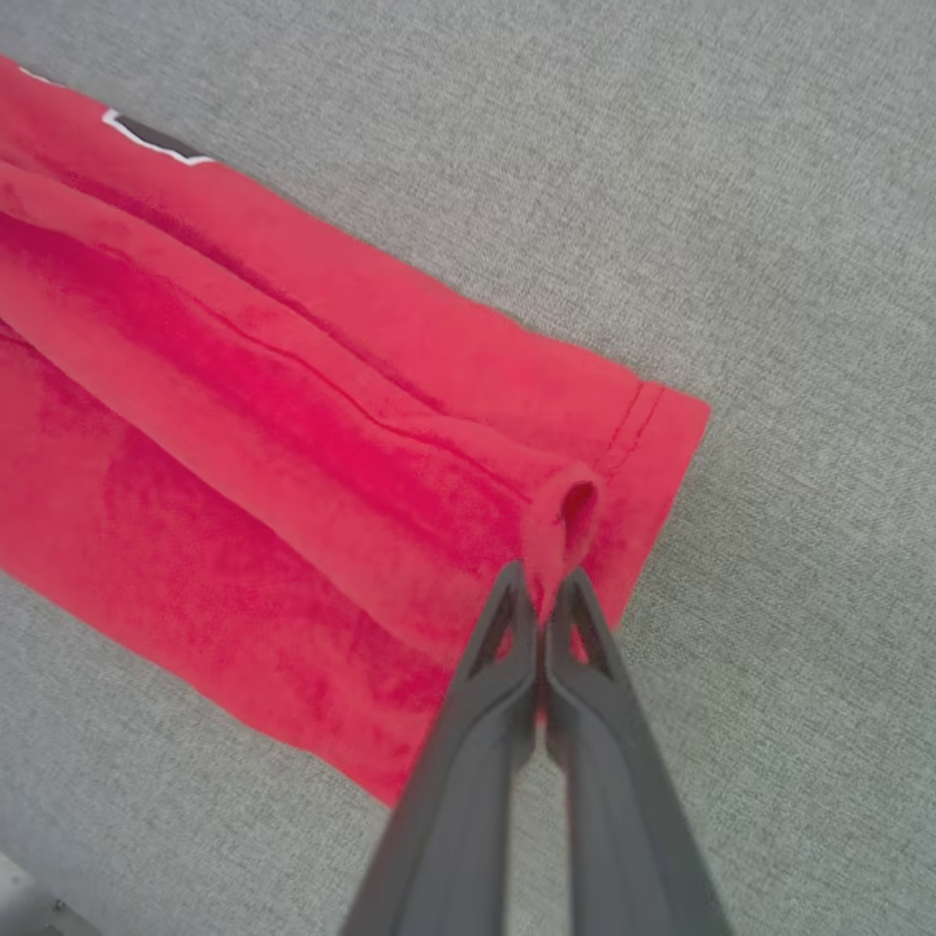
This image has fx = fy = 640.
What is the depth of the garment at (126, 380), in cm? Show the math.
Physical span ≈ 12.2 cm
Endpoints: (25, 583), (231, 170)
Span in the image = √((231 - 25)² + (583 - 170)²) = 462 px
Distance = focal length × physical span / span in the image = 640 × 12.2 / 462 = 16.9 cm
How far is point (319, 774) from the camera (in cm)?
17.1
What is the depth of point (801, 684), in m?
0.160
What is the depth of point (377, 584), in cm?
14.7
